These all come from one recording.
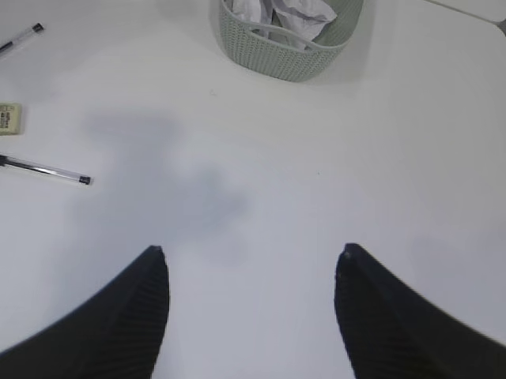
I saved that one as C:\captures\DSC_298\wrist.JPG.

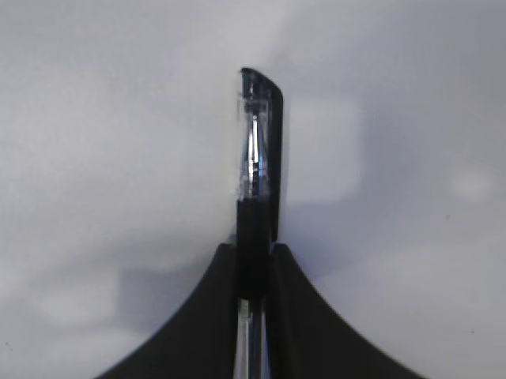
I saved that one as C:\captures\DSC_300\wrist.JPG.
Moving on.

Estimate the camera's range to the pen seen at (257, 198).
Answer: The pen seen at (257, 198) sits about 11.1 centimeters away.
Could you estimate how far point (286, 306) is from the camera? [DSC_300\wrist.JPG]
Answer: Maybe 8.2 centimeters.
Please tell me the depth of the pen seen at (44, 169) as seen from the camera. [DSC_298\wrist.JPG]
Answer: Maybe 39.7 centimeters.
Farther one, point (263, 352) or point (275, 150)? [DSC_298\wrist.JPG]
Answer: point (275, 150)
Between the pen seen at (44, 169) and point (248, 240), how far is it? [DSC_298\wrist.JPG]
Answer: My estimate is 22.1 centimeters.
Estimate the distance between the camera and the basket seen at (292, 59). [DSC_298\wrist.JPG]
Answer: Around 42.5 centimeters.
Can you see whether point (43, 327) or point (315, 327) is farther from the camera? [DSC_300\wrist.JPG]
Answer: Point (43, 327) is further away.
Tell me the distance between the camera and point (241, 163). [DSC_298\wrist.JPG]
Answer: I'd say 43.9 centimeters.
